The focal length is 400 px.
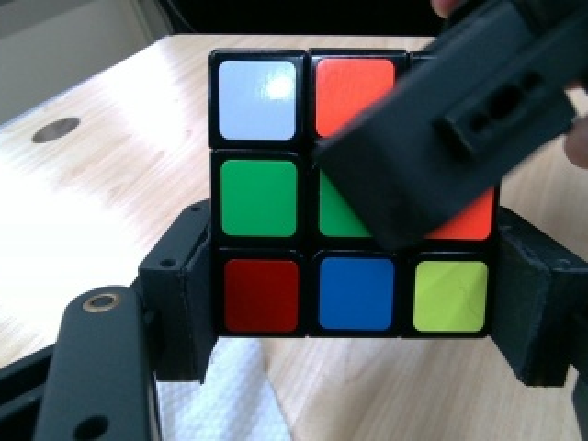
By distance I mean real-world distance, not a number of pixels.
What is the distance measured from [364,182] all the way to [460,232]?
0.079 feet

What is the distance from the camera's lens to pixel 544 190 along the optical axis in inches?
8.36

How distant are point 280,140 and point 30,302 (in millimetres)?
220

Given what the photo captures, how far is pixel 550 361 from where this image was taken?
0.073 metres

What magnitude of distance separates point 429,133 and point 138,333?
0.064 metres

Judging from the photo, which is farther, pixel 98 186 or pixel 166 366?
pixel 98 186

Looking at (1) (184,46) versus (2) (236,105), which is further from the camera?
(1) (184,46)

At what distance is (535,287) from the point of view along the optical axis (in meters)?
0.071

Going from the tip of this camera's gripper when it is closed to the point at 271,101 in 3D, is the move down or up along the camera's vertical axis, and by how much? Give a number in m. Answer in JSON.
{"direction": "up", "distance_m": 0.026}

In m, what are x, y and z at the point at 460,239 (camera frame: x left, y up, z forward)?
(-0.035, -0.004, 0.083)

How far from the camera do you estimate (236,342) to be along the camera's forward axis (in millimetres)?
183

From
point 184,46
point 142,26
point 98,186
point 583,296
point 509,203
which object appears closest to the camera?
point 583,296

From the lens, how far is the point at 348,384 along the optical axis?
0.158 meters

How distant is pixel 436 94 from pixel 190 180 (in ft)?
0.761

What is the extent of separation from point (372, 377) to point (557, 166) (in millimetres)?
166

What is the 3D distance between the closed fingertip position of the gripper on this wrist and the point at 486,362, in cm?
9.2

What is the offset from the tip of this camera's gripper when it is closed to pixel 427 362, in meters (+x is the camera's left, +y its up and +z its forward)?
(-0.041, -0.055, 0.046)

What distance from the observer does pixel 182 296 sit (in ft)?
0.241

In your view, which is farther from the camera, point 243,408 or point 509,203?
point 509,203

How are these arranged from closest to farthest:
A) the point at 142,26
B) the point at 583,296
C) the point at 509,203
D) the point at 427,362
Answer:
the point at 583,296
the point at 427,362
the point at 509,203
the point at 142,26

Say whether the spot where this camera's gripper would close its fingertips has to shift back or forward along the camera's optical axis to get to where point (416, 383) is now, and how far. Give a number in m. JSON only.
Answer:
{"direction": "forward", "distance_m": 0.042}

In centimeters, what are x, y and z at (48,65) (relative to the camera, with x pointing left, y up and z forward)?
(90.9, 57.5, 148.6)

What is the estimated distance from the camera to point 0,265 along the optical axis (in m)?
0.262

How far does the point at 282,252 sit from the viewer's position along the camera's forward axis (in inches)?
3.38

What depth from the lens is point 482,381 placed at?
0.148 m

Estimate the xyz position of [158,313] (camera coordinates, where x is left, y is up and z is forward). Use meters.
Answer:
(0.025, -0.017, 0.074)

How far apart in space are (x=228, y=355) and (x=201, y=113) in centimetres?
25.7
